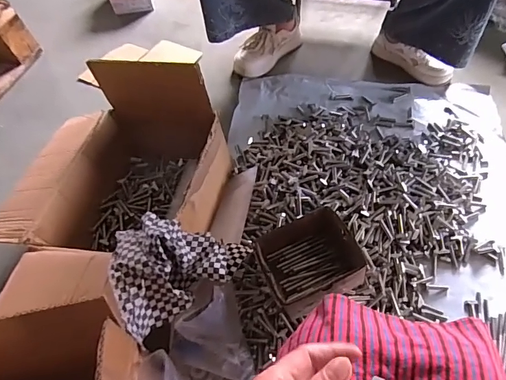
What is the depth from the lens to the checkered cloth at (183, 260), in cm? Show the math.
Opposite edges: (129, 333), (248, 246)
Physical size parallel to the image plane ≈ 24.1 cm
Size in the image = √((248 − 129)² + (333 − 246)²) = 147 px
Focal length ≈ 390 px
Distance from the camera = focal length × physical size ÷ size in the image = 390 × 24.1 ÷ 147 = 63.9 cm
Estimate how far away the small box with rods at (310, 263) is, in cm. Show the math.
Opposite edges: (269, 286), (355, 239)
Physical size parallel to the image plane ≈ 16.7 cm
Size in the image = √((355 − 269)² + (286 − 239)²) = 98 px
Distance from the camera = focal length × physical size ÷ size in the image = 390 × 16.7 ÷ 98 = 66.5 cm
